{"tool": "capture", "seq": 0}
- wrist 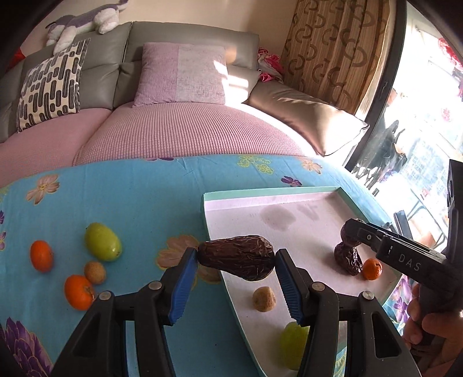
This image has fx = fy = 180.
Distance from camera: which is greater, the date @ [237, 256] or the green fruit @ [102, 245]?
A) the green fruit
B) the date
A) the green fruit

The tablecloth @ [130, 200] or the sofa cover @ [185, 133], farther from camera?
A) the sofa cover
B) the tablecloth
A) the sofa cover

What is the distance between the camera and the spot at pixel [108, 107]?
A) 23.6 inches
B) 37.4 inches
A) 23.6 inches

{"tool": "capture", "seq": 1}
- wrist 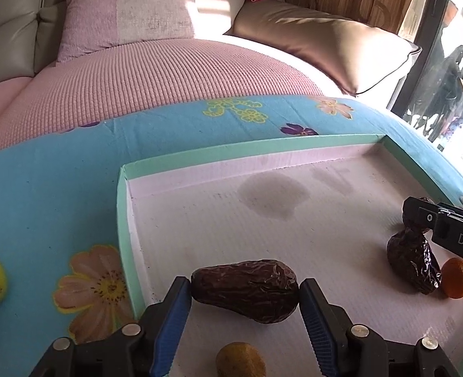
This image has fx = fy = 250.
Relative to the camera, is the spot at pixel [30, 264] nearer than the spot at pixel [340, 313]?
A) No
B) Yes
A) No

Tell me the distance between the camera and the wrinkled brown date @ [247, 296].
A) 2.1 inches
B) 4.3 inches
B) 4.3 inches

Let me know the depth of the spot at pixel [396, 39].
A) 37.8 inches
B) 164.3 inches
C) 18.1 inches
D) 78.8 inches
C) 18.1 inches

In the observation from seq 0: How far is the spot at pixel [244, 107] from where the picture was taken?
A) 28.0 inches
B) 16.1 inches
A) 28.0 inches

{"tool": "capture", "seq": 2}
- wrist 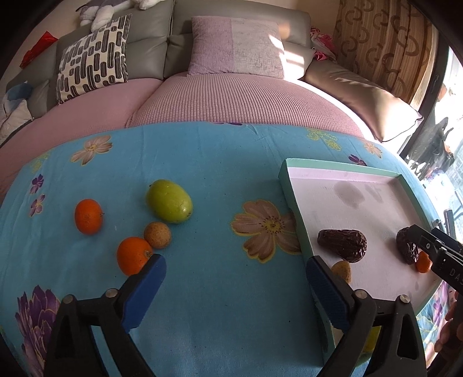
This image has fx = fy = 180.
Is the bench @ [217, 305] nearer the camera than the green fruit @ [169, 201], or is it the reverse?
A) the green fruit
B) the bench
B) the bench

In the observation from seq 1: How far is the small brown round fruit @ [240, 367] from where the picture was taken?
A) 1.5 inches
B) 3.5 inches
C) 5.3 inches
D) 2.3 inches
B) 3.5 inches

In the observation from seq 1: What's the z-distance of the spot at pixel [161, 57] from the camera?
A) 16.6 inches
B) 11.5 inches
A) 16.6 inches

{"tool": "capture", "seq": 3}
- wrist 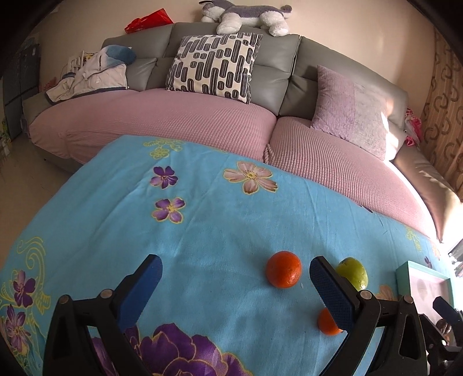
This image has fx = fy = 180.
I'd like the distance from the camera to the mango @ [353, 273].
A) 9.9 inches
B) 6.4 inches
B) 6.4 inches

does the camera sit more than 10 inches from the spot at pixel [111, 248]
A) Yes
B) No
B) No

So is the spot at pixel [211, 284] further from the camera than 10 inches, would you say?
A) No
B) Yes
A) No

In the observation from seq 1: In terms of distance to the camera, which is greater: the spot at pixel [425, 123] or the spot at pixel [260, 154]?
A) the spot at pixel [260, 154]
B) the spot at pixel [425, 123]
B) the spot at pixel [425, 123]

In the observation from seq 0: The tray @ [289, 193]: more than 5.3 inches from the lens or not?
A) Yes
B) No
A) Yes

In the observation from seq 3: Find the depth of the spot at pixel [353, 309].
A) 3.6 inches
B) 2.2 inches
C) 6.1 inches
B) 2.2 inches

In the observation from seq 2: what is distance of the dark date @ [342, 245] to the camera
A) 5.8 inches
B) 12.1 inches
A) 5.8 inches

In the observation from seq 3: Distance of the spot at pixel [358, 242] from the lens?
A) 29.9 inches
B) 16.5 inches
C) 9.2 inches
C) 9.2 inches

